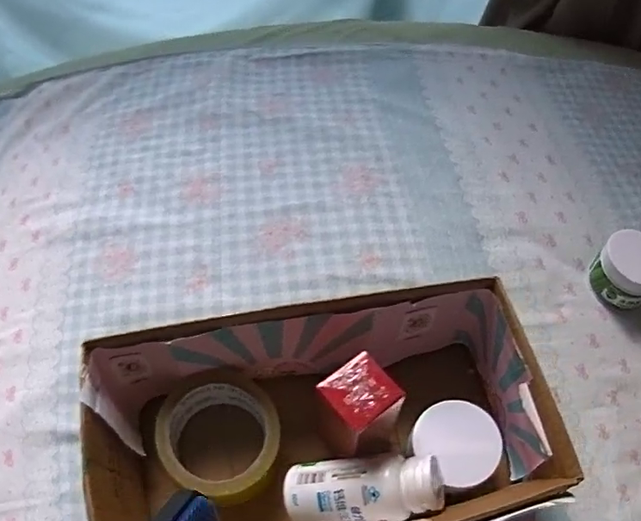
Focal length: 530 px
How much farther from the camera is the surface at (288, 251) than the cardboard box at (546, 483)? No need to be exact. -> Around 22 centimeters, I think.
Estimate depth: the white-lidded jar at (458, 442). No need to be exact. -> 37 centimeters, roughly.
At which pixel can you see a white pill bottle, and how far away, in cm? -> (357, 496), 33 centimeters
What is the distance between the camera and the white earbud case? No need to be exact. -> No white earbud case in view, so I can't say.
